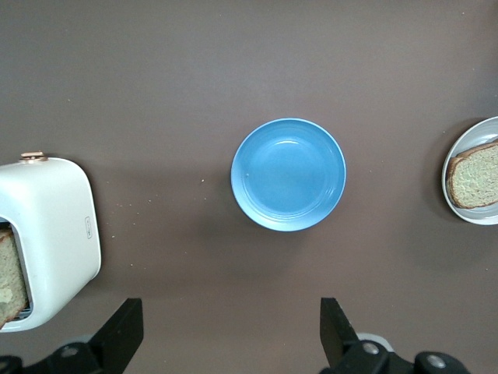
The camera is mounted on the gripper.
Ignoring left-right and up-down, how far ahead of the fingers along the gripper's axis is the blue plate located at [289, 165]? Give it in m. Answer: 0.37
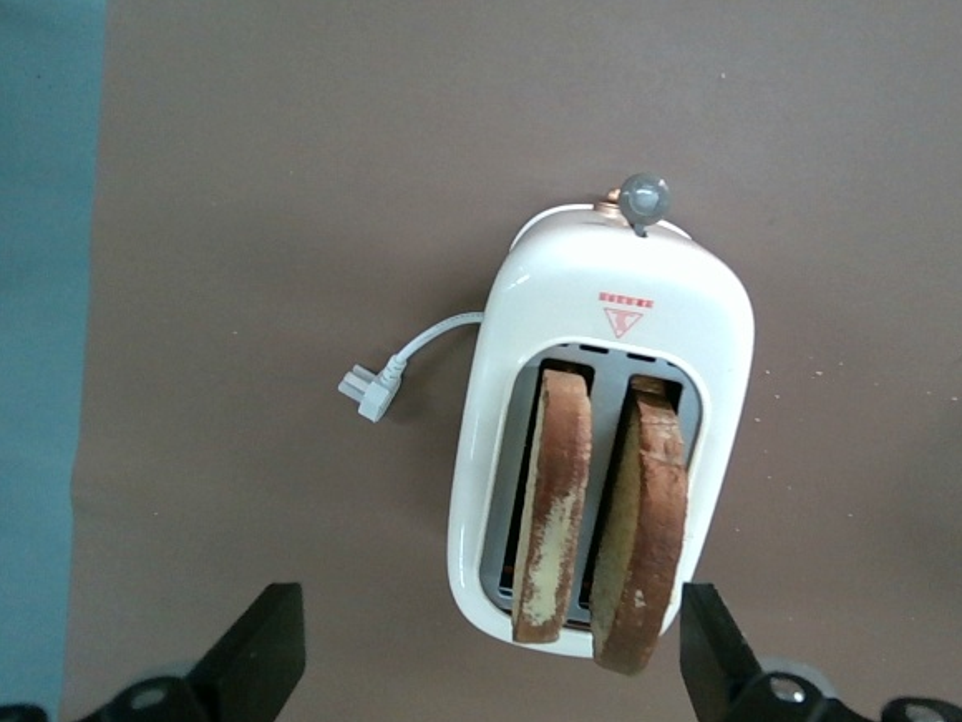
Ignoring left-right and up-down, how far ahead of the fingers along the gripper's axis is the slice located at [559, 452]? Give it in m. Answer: 0.06
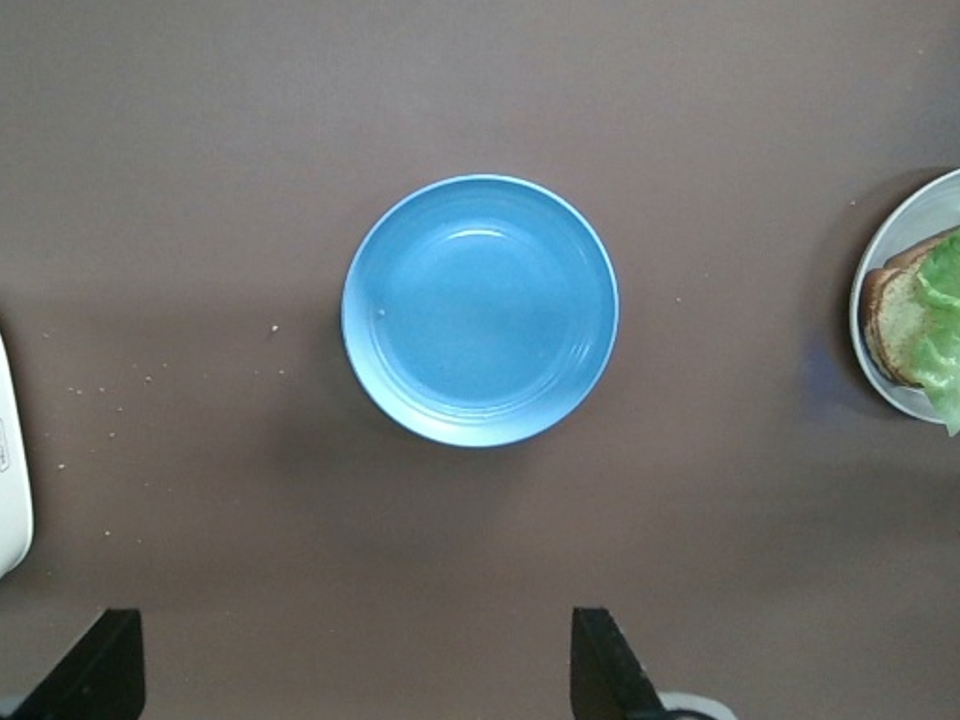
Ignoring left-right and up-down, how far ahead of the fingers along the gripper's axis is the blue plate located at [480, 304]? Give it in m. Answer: 0.38
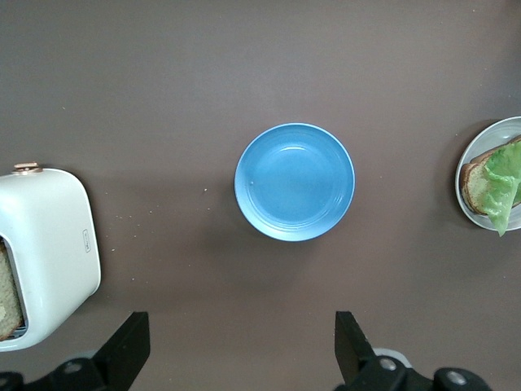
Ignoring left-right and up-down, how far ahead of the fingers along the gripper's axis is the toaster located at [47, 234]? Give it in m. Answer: 0.25
